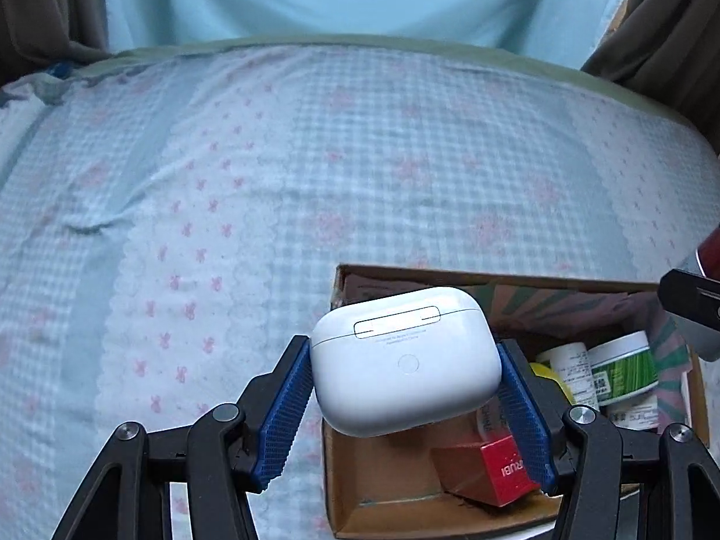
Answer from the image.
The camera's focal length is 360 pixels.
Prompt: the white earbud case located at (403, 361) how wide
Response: roughly 5.2 cm

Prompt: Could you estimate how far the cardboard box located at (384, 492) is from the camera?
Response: roughly 23.8 cm

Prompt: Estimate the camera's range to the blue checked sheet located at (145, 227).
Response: roughly 31.8 cm

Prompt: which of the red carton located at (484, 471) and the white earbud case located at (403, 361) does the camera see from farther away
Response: the red carton

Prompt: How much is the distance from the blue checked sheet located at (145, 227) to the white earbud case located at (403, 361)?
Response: roughly 37.0 cm

